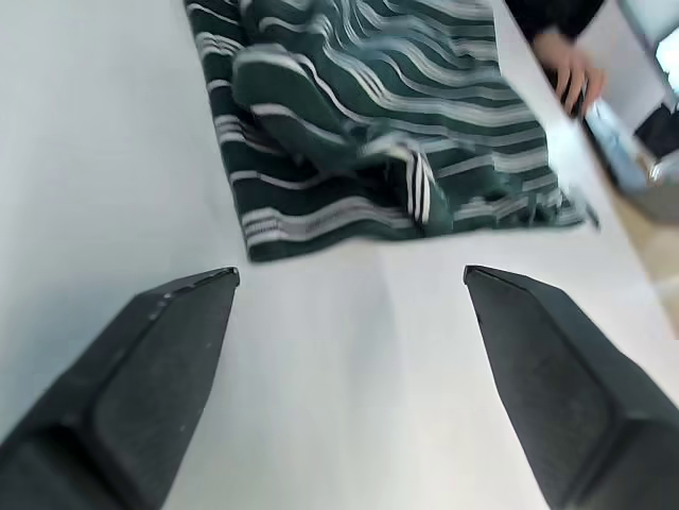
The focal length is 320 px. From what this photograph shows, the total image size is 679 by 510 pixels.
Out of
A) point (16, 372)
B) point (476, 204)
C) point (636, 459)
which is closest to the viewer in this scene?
point (636, 459)

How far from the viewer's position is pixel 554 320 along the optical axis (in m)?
0.061

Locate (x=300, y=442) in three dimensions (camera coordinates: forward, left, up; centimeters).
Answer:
(10.1, 1.3, -5.4)

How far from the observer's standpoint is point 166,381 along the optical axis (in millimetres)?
62

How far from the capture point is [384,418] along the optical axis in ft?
0.386

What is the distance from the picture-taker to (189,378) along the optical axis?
2.79 inches

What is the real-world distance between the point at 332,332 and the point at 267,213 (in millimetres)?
52

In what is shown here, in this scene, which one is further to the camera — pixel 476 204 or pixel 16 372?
pixel 476 204

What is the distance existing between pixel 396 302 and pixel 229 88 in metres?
0.114

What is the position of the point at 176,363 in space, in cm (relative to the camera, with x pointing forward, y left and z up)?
(6.6, 3.4, -1.9)

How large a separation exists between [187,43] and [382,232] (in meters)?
0.117

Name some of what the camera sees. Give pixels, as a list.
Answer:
- shirt (371,129)

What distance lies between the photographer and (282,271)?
0.119 m

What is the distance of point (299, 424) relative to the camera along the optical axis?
10.3 cm

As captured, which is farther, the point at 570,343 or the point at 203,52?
the point at 203,52

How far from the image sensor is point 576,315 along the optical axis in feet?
0.203

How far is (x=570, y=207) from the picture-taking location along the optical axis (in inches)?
10.85

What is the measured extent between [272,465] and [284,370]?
0.027m
